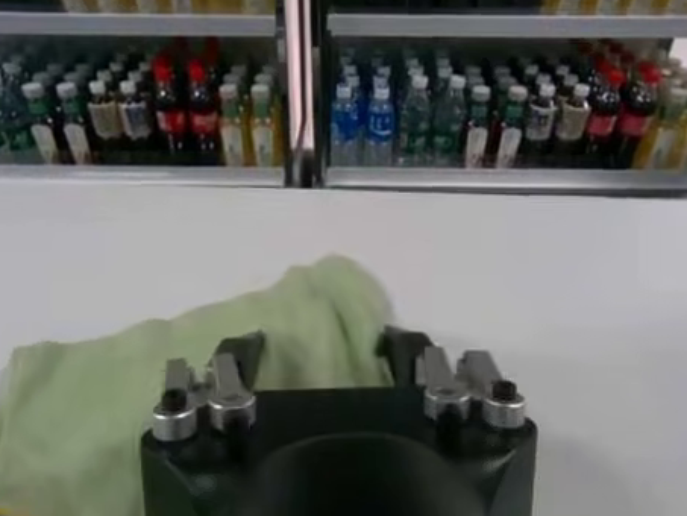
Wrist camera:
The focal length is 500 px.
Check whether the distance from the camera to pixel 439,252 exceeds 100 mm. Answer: Yes
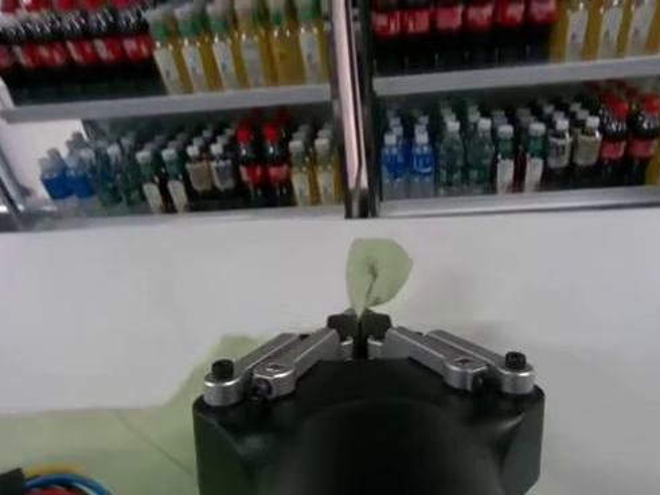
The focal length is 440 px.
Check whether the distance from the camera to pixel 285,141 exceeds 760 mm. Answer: Yes
